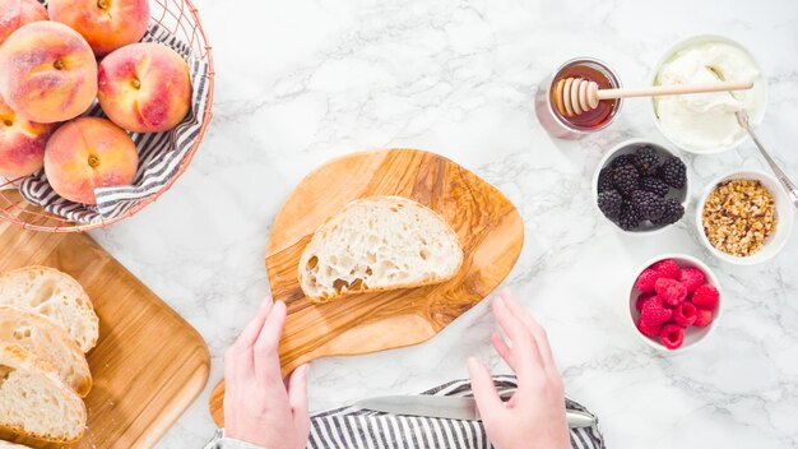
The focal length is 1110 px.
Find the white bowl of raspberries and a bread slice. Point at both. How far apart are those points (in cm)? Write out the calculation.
White bowl of raspberries: at (674, 302), depth ≈ 93.7 cm
Bread slice: at (379, 249), depth ≈ 93.6 cm
Offset across the image ≈ 25.3 cm
Depth offset = 93.7 − 93.6 = 0.1 cm
Distance = √(offset across the image² + depth offset²) = √(25.3² + 0.1²) = 25.3 cm
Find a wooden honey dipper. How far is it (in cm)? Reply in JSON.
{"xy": [590, 93], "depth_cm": 91.9}
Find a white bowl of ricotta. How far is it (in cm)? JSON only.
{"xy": [708, 107], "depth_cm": 93.0}
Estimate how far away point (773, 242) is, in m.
0.964
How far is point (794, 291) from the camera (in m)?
1.016
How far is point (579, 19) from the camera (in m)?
0.989
